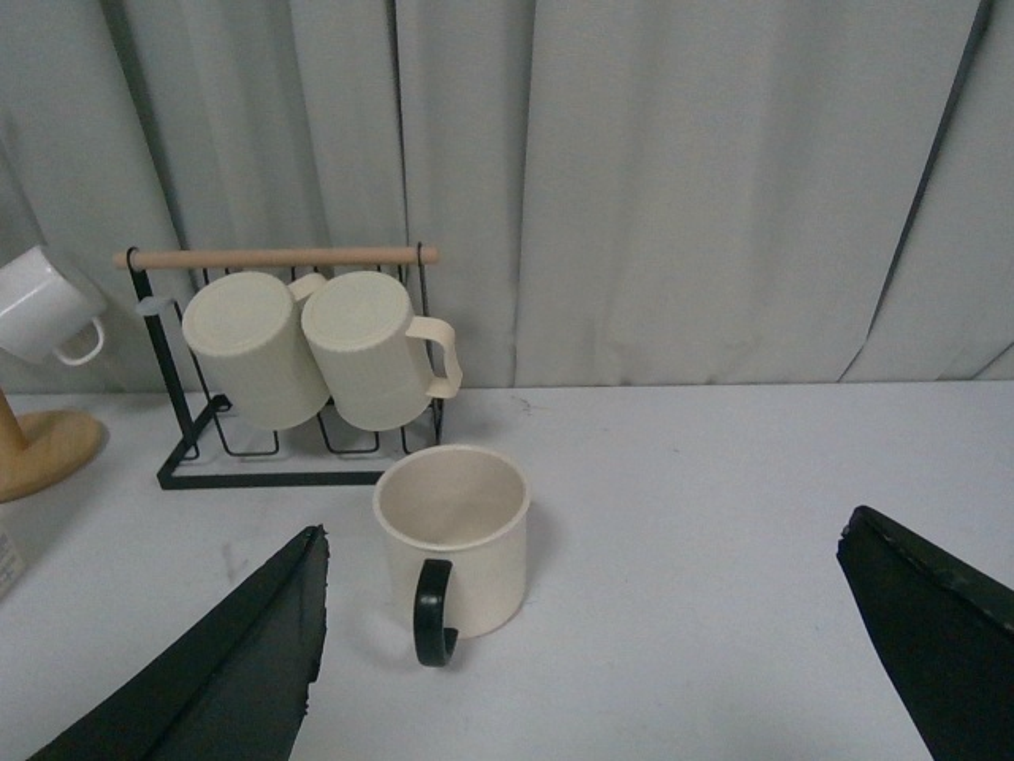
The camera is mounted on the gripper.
Output the position of the cup relative to the camera: x, y, z in centimeters, axes x right, y down, z forward.

(-4.1, 10.2, 45.4)

Using a camera-centered coordinate system with x right, y down, z forward, where is the wooden bar, in centimeters?

(-17.4, -10.1, 48.0)

